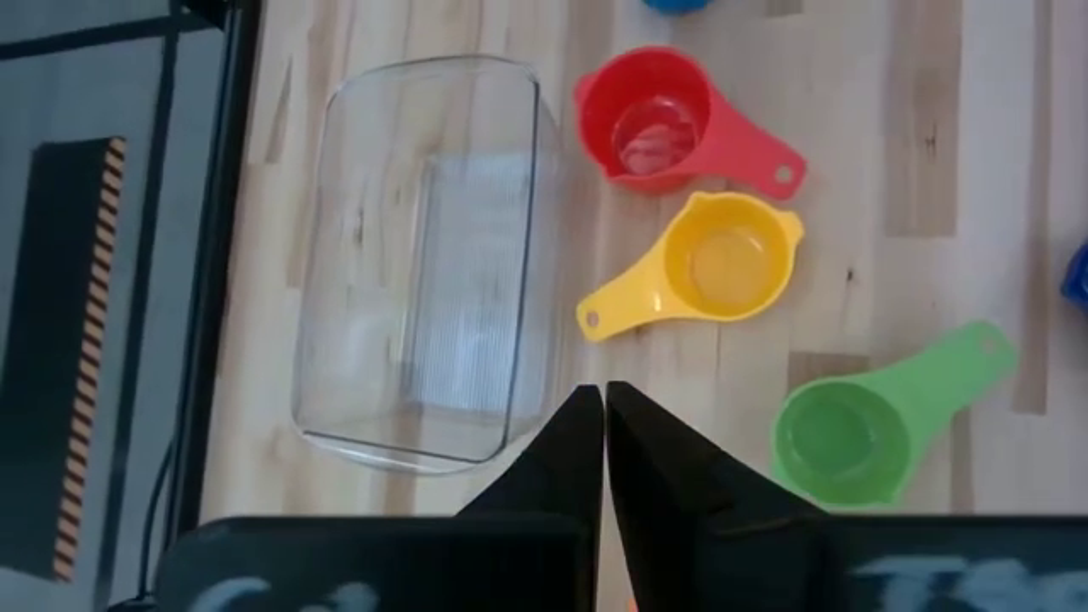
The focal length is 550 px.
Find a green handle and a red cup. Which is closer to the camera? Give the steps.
Green handle: pixel (946, 376), depth ≈ 29.2 cm
Red cup: pixel (663, 130), depth ≈ 38.6 cm
Comparison: 29.2 < 38.6
Closer: green handle
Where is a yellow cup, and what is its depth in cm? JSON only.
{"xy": [711, 272], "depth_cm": 36.5}
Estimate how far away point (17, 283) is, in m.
2.01
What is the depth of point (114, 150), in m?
1.90
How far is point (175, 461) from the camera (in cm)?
49.7
